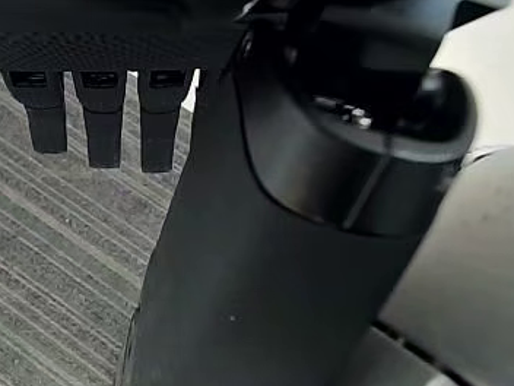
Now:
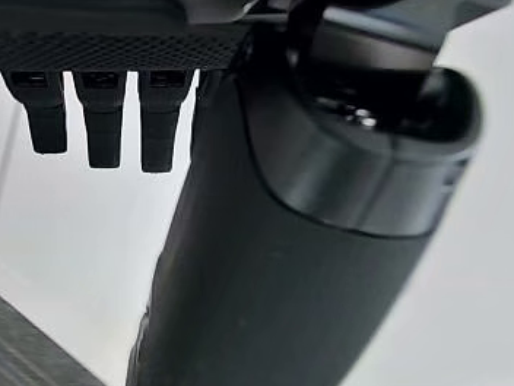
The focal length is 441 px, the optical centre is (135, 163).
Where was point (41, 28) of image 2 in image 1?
on the gripper
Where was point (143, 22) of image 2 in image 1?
on the gripper
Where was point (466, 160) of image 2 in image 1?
on the gripper
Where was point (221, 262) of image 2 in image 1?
on the gripper
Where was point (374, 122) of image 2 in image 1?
on the gripper
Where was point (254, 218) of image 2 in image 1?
on the gripper
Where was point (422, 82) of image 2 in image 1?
on the gripper
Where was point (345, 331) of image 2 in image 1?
on the gripper
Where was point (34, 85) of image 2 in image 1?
on the gripper
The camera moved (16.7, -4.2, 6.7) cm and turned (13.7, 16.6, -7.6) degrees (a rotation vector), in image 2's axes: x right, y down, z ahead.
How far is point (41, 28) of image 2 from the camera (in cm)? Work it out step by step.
In image 1: it moves with the camera, so can't triangulate
Estimated depth ~ 6.3 cm
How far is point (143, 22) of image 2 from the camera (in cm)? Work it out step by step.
In image 1: it moves with the camera, so can't triangulate
Estimated depth ~ 6.0 cm
